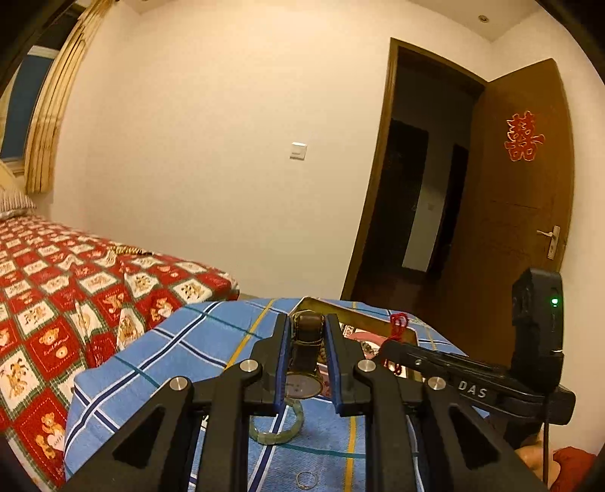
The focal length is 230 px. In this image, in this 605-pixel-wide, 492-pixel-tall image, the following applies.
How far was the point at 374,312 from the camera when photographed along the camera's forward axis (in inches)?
17.79

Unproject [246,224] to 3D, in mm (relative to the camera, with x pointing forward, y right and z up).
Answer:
(1370, -354, 222)

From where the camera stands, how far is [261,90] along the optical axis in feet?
3.689

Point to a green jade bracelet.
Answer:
(281, 430)

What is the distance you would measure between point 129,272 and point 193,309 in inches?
8.19

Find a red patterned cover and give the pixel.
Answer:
(57, 302)

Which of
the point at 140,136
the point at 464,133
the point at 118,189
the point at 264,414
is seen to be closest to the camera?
the point at 264,414

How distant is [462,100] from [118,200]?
4.277 meters

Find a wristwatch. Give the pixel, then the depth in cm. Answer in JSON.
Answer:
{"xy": [304, 382], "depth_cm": 11.8}

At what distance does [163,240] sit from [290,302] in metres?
1.391

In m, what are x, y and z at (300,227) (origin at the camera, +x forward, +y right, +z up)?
(1.366, -0.023, 0.198)

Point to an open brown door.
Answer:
(522, 189)

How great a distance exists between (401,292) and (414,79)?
293.1cm

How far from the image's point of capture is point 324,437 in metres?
0.184

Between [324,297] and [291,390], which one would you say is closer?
[291,390]

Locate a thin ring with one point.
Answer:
(304, 478)

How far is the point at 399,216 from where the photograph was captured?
2.811 meters

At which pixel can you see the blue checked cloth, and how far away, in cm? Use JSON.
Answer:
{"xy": [170, 340], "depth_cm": 25.1}

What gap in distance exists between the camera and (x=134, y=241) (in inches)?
56.10

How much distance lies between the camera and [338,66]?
1.051m

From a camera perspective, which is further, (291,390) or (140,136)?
(140,136)

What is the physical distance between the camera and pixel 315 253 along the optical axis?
1.411 meters

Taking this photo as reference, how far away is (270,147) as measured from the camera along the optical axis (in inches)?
48.60
